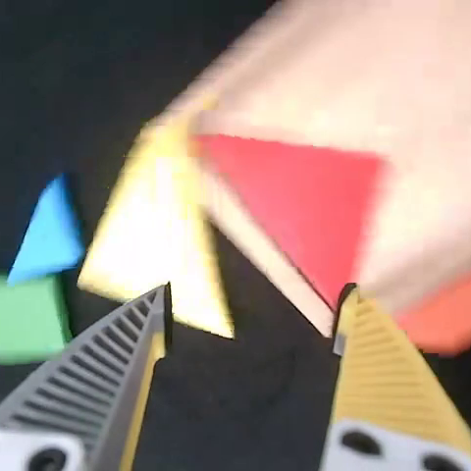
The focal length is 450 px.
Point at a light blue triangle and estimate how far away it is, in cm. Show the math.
Position in the image: (51, 231)
Endpoints: (28, 225), (84, 247)
Size in pixels = sqrt((84 - 28)^2 + (247 - 225)^2) = 60 px
Actual size: about 2.4 cm
Depth = focal length * actual size / size in pixels = 450 * 2.4 / 60 = 18.0 cm
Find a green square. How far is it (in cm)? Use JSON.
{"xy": [22, 316], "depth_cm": 18.9}
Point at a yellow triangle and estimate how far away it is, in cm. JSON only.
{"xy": [155, 246], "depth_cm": 18.0}
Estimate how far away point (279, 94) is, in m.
0.158
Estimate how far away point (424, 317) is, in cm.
17.8
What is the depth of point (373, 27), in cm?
15.1
